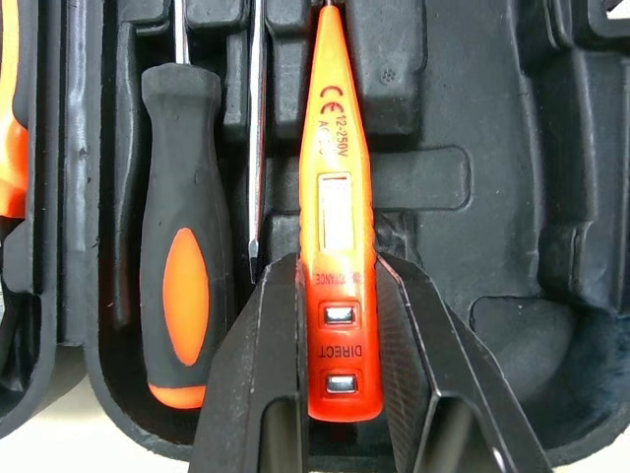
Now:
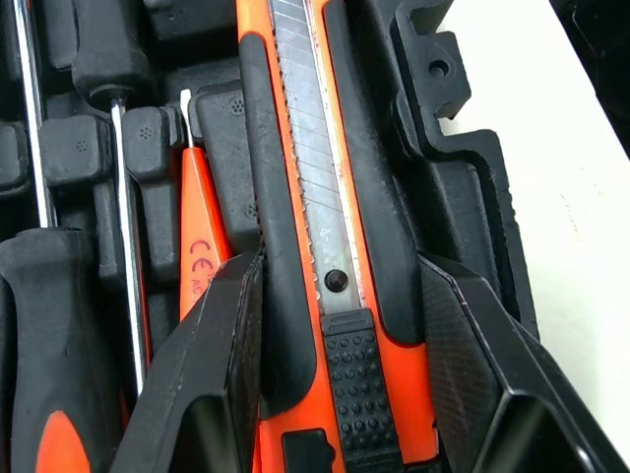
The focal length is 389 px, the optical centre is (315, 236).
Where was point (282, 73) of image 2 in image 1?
out of view
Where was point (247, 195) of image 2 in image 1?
[383, 60]
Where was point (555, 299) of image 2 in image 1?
out of view
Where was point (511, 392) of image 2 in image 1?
on the gripper
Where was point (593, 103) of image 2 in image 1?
out of view
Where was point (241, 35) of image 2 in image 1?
out of view
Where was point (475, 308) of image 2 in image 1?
on the gripper
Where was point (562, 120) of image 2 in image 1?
out of view
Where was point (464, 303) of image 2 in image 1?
on the gripper
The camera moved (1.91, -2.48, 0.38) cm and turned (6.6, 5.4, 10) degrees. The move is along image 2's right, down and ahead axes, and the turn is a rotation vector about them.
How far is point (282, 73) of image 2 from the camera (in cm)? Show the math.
Same point in image 1: out of view, so can't triangulate
Depth by eye ≈ 10.1 cm
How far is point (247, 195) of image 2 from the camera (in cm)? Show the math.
Same point in image 1: (383, 60)
Lens distortion: small
With the camera's turn undone = (383, 60) rotated by (-6.6, -5.4, -10) degrees = (318, 107)
Parallax in y = 107 - 195 = -88 px
Pixels from centre = 107 - 236 = -129 px
Depth = (focal length × move down - pixels from centre × move ahead) / parallax = (389 × (-2.48) - (-129) × 0.38) / (-88) = (-964.72 - (-49.02)) / (-88) = -915.7 / (-88) = 10.4 cm
